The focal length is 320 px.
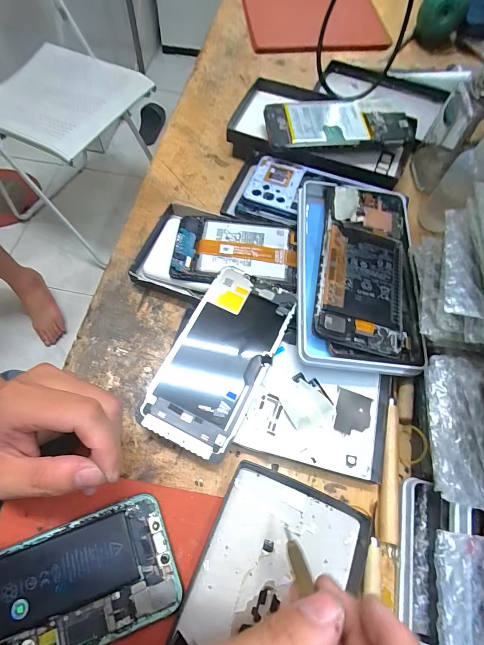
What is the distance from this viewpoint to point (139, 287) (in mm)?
309

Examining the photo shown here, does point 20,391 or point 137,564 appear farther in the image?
point 137,564

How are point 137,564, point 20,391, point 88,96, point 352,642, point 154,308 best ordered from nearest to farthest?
point 352,642
point 20,391
point 137,564
point 154,308
point 88,96

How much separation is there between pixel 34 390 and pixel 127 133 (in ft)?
4.234

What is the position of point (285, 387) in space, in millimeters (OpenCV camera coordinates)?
(35, 57, 271)

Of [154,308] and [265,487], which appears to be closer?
[265,487]

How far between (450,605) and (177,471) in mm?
179

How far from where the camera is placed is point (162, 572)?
191 mm

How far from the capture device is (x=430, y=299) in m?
0.243

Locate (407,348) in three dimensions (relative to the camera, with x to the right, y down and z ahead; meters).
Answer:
(0.127, 0.023, 0.263)

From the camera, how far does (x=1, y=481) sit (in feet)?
0.544

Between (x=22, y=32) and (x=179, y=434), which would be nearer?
(x=179, y=434)

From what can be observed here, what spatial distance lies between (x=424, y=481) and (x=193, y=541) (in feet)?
0.559

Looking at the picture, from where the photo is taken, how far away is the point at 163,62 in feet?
5.407

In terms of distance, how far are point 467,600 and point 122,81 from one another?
104.2cm

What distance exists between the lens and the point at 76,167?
129.5cm

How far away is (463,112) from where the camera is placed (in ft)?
1.112

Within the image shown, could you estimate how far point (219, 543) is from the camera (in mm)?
206

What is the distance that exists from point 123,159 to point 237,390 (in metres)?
1.415

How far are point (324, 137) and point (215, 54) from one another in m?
0.246

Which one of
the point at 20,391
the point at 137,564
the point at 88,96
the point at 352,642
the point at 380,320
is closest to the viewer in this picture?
the point at 352,642

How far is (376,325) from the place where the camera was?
265 mm

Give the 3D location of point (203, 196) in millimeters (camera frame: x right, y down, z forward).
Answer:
(-44, -131, 369)
